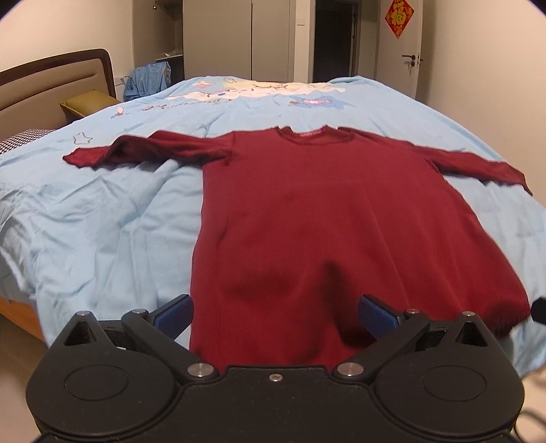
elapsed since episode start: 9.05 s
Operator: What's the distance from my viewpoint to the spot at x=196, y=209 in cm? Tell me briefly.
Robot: Roughly 29.0 centimeters.
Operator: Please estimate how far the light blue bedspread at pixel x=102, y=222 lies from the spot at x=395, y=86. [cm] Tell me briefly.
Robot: About 278.7 centimeters apart.
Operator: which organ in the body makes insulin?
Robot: The pancreas
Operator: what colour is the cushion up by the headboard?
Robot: It's a mustard yellow.
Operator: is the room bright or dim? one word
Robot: Bright
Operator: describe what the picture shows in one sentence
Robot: A dark red long-sleeved top is spread out on a bed with a light blue cover, with black gripper fingers in the foreground and a door and wardrobe behind.
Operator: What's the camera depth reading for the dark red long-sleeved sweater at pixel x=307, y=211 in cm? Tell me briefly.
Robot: 27.3 centimeters, roughly.
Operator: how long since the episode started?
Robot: It's been 9.05 s since the episode started.
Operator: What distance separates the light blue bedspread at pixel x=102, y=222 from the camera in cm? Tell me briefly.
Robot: Maybe 26.8 centimeters.
